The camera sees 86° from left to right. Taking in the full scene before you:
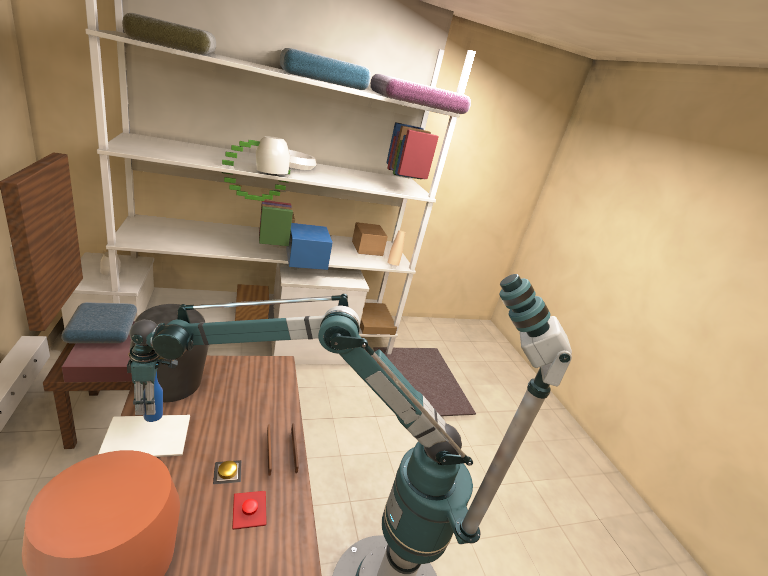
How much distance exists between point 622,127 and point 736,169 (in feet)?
3.217

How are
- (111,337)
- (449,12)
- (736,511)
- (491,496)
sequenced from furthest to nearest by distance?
(449,12) > (736,511) > (111,337) > (491,496)

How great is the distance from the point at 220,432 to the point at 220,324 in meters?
0.611

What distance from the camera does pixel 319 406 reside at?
3009 millimetres

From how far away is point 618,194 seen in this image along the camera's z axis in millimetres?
3249

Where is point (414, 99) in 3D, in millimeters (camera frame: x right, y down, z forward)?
(193, -1194, 2620)

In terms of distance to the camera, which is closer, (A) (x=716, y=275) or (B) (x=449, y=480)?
(B) (x=449, y=480)

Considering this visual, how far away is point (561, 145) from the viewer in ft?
12.707

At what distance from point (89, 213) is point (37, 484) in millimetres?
1934

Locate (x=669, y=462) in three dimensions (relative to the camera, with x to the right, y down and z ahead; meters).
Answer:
(1.895, 1.158, 2.744)

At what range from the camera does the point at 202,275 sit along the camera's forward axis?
11.859 feet

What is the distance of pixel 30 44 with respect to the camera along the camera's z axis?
8.475 ft

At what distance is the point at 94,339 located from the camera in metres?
2.186

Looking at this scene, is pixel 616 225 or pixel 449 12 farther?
pixel 616 225

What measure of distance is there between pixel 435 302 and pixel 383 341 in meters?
0.840

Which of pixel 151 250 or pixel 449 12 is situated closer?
pixel 151 250

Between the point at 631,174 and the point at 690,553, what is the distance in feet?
8.489

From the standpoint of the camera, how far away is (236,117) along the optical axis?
2.955m

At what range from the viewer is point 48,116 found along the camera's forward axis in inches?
109.62

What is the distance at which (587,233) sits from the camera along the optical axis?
3516 mm

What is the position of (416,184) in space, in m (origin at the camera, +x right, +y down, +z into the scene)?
(0.265, -0.845, 3.377)

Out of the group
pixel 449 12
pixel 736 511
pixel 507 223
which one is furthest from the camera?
pixel 507 223

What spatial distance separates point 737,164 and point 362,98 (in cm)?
246.2
